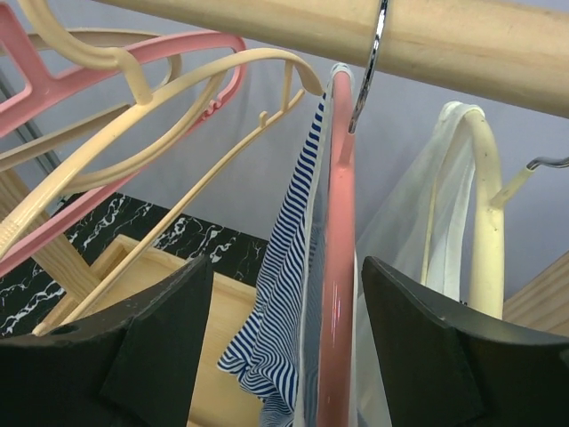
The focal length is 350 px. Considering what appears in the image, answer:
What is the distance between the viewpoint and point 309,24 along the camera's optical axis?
0.12 m

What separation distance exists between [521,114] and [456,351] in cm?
40.3

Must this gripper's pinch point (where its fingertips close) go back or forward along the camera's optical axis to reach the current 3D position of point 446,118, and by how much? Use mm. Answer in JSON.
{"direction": "forward", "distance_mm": 127}

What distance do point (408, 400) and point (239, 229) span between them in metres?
0.67

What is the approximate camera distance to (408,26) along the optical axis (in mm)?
107

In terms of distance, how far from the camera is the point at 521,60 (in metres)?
0.10

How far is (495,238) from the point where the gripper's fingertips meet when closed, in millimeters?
92

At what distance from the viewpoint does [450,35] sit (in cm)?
10.5

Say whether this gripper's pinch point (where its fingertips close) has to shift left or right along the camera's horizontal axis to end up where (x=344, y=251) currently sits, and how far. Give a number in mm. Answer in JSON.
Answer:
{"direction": "right", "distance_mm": 26}

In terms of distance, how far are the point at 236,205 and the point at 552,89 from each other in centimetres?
60.9

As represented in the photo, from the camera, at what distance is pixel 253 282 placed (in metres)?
0.68

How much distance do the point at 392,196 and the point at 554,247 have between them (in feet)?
1.08

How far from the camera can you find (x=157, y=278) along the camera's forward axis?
0.66 m

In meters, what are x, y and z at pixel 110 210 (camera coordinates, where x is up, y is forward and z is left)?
(0.015, 0.765, 0.392)

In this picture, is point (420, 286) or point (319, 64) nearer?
point (420, 286)

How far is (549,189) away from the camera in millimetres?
442

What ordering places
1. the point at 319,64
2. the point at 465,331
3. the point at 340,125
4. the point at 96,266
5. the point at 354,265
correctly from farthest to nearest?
the point at 96,266, the point at 319,64, the point at 340,125, the point at 354,265, the point at 465,331

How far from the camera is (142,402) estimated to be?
7.9 centimetres

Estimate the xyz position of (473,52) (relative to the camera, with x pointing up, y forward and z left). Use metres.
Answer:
(0.050, 0.104, -0.056)

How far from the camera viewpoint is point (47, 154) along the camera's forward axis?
0.74 metres

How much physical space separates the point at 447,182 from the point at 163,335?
249 millimetres

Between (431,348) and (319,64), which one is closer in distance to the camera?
(431,348)

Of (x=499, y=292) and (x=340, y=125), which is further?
(x=340, y=125)

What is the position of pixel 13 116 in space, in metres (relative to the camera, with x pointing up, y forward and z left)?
(0.067, 0.229, 0.182)

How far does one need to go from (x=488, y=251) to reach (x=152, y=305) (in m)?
0.13

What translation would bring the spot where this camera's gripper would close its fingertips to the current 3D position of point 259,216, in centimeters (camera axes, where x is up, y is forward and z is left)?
(2.1, 53.8, 5.5)

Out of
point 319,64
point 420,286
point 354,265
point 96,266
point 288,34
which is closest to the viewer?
point 420,286
